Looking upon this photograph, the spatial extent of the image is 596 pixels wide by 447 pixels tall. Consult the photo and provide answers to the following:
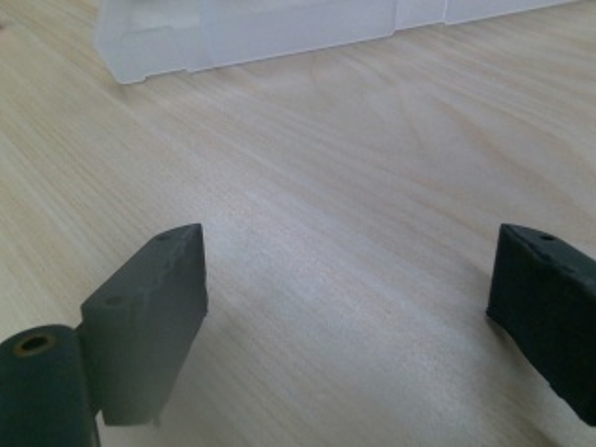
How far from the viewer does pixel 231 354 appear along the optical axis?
0.106m

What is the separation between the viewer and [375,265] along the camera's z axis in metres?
0.114

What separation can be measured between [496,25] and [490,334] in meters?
0.131

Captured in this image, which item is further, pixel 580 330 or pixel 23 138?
pixel 23 138

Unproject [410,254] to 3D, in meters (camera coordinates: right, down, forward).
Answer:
(0.032, 0.009, 0.115)

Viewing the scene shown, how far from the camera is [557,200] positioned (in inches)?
4.65

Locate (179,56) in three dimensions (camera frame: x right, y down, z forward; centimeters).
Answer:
(-4.8, -6.8, 16.6)

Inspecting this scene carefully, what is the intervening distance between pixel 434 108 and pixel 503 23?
0.196 feet

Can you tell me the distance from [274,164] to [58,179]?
0.078m

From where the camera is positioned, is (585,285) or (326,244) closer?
(585,285)

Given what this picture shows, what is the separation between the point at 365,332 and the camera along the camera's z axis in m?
0.105

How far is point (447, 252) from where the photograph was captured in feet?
0.373

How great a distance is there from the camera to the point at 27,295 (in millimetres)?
123

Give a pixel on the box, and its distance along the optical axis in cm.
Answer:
[246,32], 16.2 cm

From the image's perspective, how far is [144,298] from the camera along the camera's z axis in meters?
0.066

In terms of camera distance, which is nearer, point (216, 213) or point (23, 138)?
point (216, 213)

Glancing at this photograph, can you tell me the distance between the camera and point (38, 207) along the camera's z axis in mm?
141
